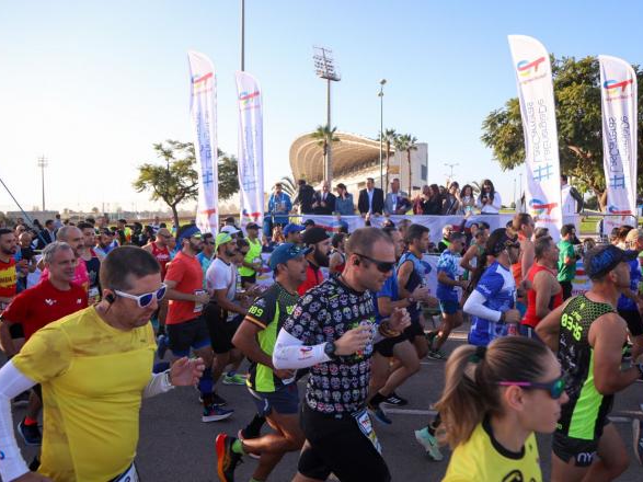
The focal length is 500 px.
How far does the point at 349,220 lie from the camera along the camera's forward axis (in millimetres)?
13766

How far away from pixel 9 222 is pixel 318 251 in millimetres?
42601

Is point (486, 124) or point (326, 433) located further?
point (486, 124)

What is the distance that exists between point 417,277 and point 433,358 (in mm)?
2163

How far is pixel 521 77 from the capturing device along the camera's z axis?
38.5 feet

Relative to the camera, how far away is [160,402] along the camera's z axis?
615cm

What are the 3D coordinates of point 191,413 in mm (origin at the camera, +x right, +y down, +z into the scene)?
(-1493, 1980, 5794)

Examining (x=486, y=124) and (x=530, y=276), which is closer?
(x=530, y=276)

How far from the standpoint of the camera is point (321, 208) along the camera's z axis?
1499cm

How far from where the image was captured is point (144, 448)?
4877mm

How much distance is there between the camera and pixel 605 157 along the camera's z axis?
12371 mm

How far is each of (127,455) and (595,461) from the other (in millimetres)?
2907

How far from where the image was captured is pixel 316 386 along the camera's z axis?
2922 millimetres

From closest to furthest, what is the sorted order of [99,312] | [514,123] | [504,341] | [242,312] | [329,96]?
[504,341], [99,312], [242,312], [514,123], [329,96]

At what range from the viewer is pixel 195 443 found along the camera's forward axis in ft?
16.4

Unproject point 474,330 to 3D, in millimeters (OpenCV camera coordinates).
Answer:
(1530, 890, 4963)

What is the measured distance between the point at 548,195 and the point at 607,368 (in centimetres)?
903

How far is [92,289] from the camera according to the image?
7.56 metres

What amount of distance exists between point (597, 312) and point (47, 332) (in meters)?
2.97

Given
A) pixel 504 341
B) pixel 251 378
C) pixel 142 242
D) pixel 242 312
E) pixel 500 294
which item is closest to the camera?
pixel 504 341

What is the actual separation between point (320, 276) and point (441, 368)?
9.18ft

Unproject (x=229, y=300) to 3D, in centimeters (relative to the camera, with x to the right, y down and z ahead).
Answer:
(-111, 72, 610)

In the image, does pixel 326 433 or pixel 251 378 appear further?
pixel 251 378
